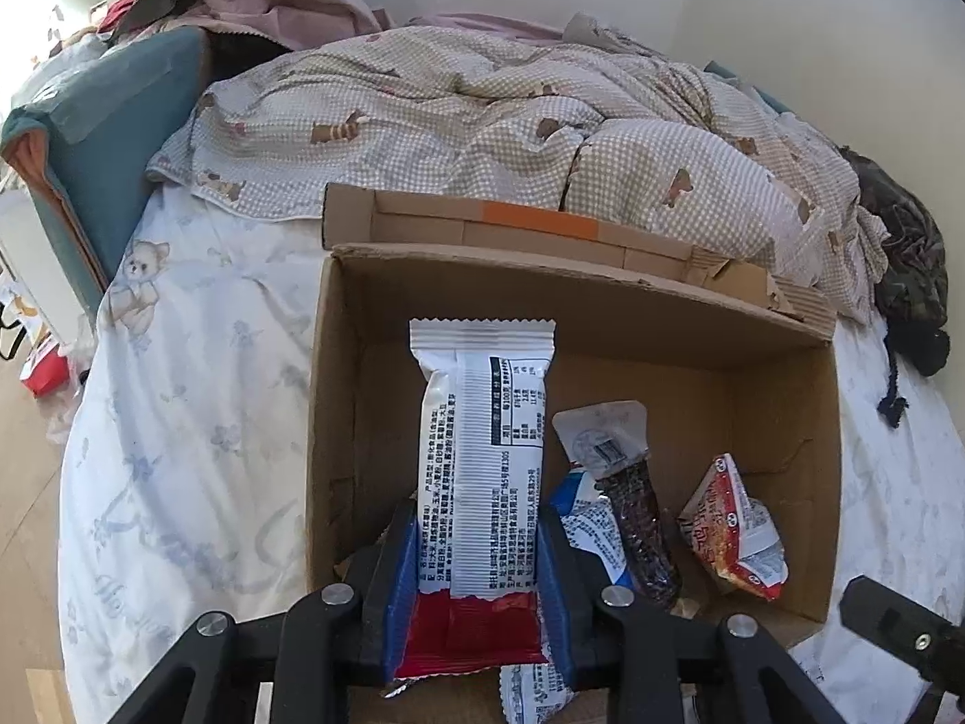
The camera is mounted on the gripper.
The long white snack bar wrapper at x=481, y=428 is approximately 0.033 m in width.
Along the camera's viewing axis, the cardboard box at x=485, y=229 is 0.308 m out.
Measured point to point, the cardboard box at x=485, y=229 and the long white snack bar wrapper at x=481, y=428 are 0.241 m apart.
